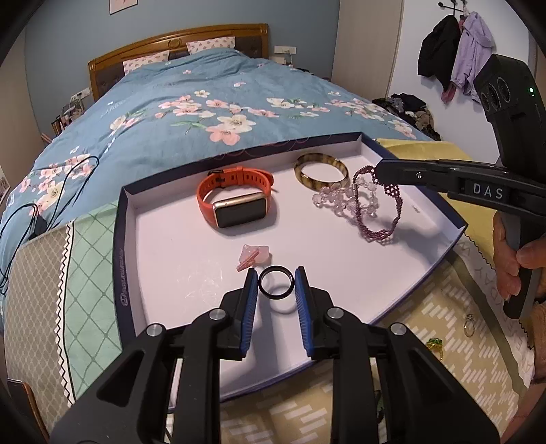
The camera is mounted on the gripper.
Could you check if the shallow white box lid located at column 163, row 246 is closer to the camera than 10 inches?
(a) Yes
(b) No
(a) Yes
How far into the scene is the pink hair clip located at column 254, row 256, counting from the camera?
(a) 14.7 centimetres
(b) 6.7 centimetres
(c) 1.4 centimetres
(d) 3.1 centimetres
(a) 14.7 centimetres
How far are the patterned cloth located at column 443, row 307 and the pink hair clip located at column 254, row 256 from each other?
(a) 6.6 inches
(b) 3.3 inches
(a) 6.6 inches
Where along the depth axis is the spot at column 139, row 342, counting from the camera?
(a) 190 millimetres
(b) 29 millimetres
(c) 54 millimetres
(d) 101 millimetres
(c) 54 millimetres
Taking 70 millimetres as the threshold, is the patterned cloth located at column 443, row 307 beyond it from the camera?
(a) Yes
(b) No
(a) Yes
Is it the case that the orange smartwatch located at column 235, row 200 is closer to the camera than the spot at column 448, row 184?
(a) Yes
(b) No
(b) No
